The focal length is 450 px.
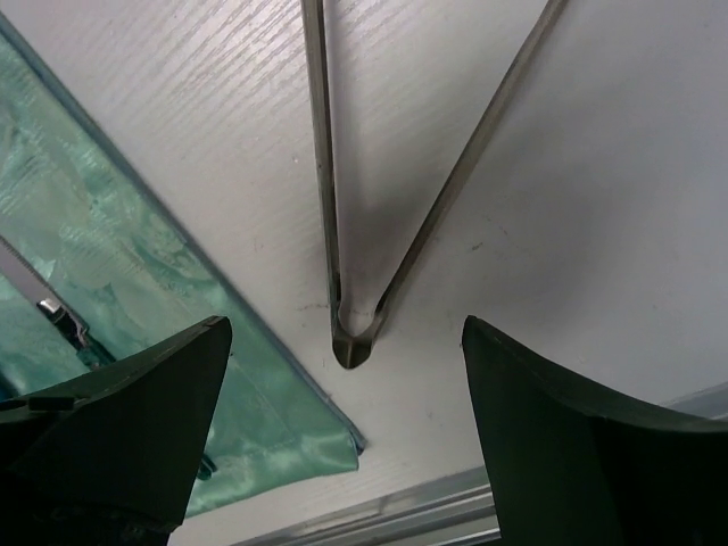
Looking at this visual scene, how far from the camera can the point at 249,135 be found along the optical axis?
0.601ft

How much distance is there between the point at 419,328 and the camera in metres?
0.222

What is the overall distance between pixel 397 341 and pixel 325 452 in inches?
3.57

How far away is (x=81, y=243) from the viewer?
0.216m

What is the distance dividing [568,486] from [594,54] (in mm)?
148

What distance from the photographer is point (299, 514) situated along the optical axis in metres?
0.313

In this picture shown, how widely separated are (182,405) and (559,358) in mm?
180

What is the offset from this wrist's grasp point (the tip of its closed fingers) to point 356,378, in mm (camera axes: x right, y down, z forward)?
(2, 37, 93)

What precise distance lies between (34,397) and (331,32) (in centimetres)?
14.6

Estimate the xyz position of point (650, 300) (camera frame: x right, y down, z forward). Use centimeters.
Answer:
(13.0, 1.0, 20.1)

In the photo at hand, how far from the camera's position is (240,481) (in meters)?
0.294

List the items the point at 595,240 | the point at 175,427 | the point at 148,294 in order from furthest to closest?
the point at 148,294 > the point at 595,240 > the point at 175,427

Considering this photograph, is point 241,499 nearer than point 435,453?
No

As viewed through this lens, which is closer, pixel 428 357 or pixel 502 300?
pixel 502 300

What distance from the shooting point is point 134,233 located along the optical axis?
0.686 ft

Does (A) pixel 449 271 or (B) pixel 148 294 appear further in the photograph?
(B) pixel 148 294

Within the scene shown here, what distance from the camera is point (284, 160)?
7.36 inches

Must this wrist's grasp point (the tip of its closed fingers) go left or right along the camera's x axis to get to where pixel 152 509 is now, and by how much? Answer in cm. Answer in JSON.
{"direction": "left", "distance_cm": 4.1}

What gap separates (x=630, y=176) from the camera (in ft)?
0.573

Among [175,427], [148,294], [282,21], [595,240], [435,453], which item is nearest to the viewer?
[175,427]

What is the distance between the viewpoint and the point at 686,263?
0.190 meters

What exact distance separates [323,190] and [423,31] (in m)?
0.072

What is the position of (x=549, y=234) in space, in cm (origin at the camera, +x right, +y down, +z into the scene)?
(8.0, -1.9, 19.0)

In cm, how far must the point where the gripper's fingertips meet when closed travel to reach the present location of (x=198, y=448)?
5.7

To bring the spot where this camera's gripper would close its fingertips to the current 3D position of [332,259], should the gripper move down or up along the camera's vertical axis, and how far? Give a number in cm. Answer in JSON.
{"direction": "up", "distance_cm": 2.6}

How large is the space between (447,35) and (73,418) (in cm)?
15.9

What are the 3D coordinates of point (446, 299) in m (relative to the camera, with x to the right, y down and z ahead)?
(0.039, 0.009, 0.212)
